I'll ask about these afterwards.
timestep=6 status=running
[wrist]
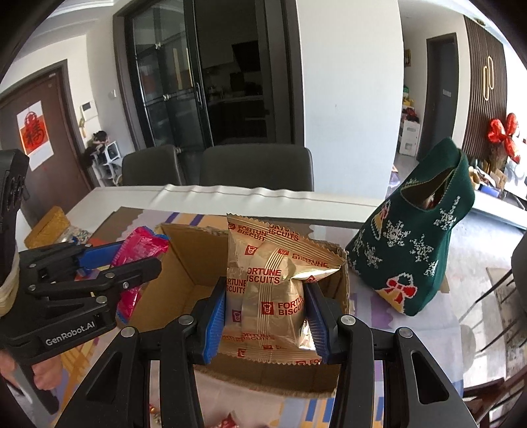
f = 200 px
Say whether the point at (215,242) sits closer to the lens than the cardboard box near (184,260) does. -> yes
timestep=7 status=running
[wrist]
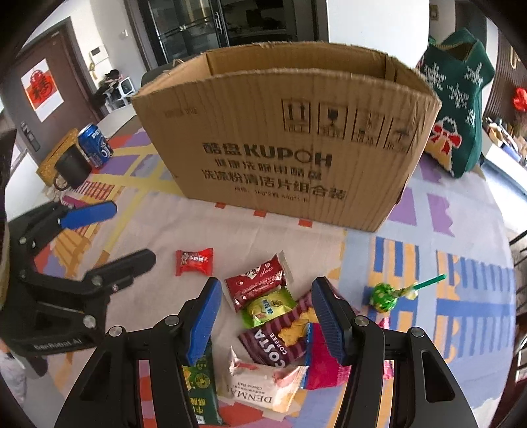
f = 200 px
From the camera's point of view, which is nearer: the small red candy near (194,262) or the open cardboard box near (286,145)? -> the open cardboard box
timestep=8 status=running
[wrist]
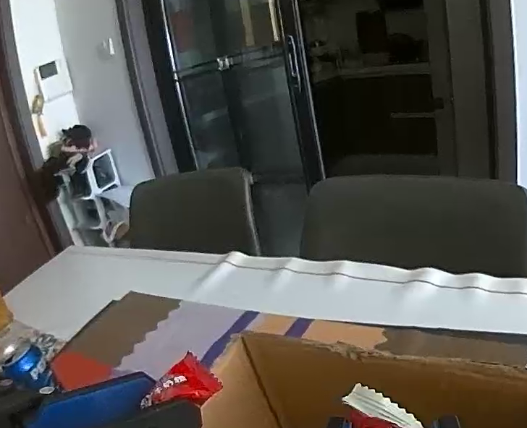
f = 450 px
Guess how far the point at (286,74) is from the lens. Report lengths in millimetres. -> 1581 millimeters
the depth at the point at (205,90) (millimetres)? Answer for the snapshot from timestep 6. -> 1202 millimeters
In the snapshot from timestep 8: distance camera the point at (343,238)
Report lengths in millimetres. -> 694 millimeters
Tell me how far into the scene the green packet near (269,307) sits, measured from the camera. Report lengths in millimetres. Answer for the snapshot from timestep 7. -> 148 millimeters
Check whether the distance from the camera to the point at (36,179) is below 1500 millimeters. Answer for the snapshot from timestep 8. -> no
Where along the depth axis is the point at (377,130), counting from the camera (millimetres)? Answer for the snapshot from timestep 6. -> 989 millimeters
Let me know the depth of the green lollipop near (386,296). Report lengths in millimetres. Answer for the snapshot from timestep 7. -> 135 millimeters
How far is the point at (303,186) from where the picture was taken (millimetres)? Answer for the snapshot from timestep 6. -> 578 millimeters
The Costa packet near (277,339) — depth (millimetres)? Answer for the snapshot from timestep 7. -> 144 millimeters
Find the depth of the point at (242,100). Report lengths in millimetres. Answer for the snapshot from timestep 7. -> 106 millimeters
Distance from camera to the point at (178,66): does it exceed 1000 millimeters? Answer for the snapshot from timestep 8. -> yes
